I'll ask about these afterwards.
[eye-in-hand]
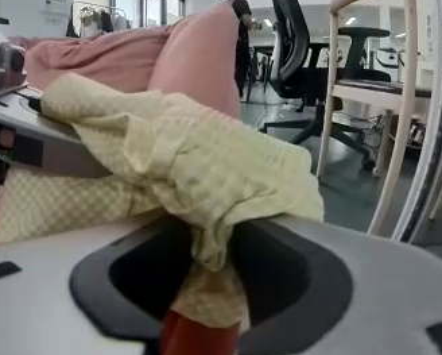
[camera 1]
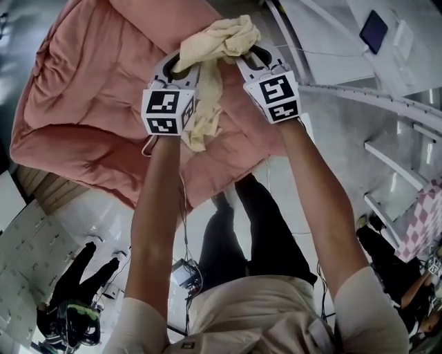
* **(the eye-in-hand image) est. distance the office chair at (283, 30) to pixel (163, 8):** 16 feet.
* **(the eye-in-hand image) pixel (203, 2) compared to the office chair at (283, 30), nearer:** The office chair at (283, 30).
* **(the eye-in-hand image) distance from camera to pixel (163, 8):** 12 feet.
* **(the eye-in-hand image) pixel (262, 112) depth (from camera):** 7 feet.
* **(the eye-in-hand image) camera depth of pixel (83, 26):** 7 feet.
